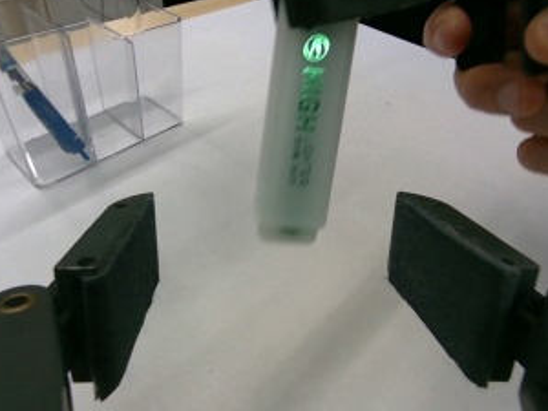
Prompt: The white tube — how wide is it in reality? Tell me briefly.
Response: About 2 centimeters, judging by the image.

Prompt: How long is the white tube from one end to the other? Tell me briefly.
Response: Somewhere around 6 centimeters.

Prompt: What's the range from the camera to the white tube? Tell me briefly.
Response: The white tube sits about 11 centimeters away.

